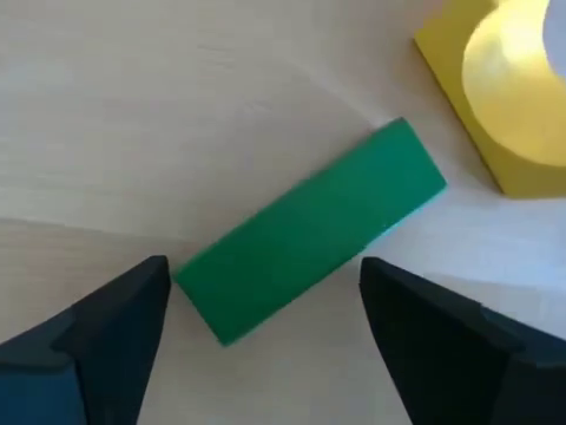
Spin the picture half a turn in its own plane. Which side of the round cutout at <541, 146> is the green block at <311, 230> on then, right or left?
A. right
B. left
A
If the round cutout at <541, 146> were nudged slightly to the right from the camera's view, would the round cutout at <541, 146> and the green block at <311, 230> end up closer together or further apart?
A. further apart
B. closer together
A
Reading the photo row by row from the top, which of the round cutout at <541, 146> or the green block at <311, 230> would you reach first?
A. the green block
B. the round cutout
B
